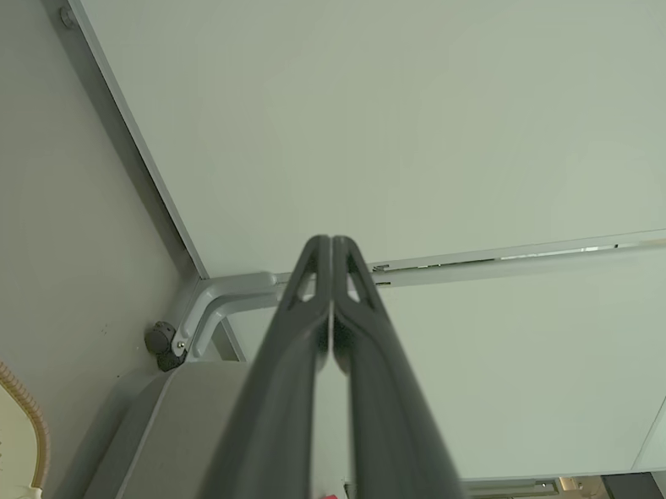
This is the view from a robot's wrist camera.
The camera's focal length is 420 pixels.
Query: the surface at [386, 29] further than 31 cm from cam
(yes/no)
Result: yes
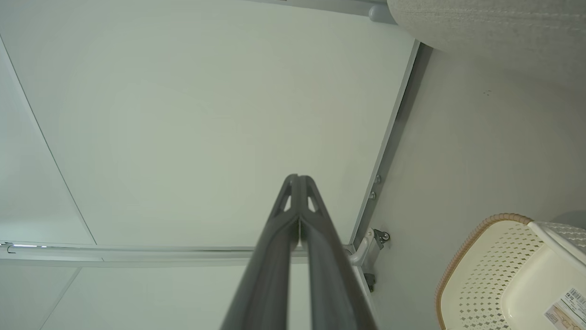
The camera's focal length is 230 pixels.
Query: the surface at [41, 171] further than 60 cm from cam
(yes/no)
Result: yes
